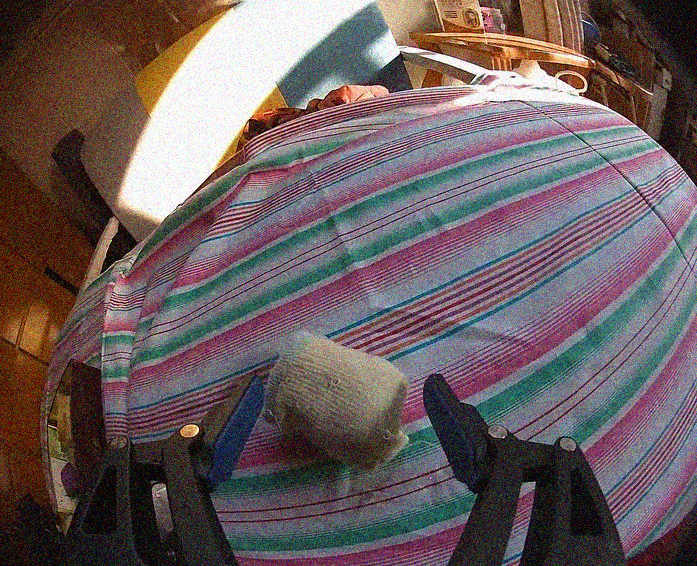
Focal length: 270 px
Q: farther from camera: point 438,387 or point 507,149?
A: point 507,149
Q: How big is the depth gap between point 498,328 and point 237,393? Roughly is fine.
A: about 0.05m
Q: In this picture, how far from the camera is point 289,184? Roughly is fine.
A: about 0.27m
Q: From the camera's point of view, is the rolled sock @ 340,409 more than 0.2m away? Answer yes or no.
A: no
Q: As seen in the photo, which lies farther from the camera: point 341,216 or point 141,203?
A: point 141,203
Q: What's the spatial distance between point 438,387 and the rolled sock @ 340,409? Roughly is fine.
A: about 0.04m
